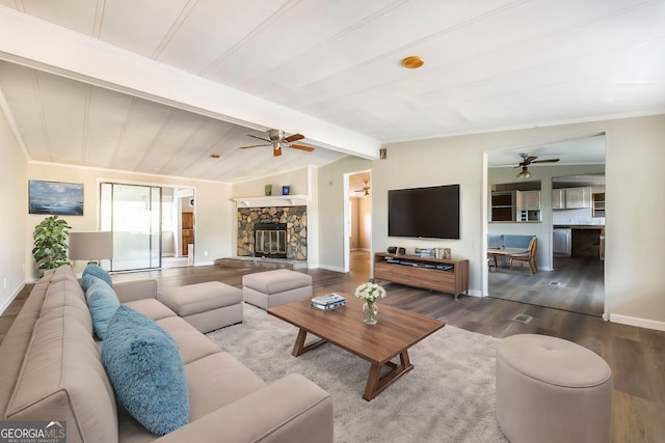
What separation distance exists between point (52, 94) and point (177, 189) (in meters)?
5.04

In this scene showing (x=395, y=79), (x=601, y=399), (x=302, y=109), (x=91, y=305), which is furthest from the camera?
(x=302, y=109)

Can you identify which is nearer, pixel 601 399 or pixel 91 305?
pixel 601 399

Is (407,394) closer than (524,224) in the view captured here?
Yes

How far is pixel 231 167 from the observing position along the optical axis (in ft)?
22.5

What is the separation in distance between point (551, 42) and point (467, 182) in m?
2.58

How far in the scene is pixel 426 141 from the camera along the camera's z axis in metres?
5.00

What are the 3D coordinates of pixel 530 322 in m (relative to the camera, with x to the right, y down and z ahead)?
(2.29, 1.17, 3.40)

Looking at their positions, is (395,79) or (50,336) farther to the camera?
(395,79)

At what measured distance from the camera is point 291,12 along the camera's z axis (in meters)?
1.96

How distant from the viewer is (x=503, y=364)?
64.9 inches

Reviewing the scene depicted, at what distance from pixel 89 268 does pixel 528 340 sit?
338cm

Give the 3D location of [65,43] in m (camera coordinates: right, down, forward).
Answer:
(-2.00, -1.34, 2.20)

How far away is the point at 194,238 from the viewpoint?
7.70 meters

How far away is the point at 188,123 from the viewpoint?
422 centimetres

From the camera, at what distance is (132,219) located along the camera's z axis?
6.84m

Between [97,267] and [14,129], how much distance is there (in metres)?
2.97

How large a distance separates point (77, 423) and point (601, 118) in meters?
5.06

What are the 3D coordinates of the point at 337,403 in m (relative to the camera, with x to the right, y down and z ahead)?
(0.03, 1.18, 1.90)

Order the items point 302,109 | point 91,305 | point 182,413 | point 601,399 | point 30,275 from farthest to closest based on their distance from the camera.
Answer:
point 30,275
point 302,109
point 91,305
point 601,399
point 182,413

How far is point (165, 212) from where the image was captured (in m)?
8.21

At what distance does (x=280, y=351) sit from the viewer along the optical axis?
262 centimetres

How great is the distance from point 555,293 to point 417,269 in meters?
2.22
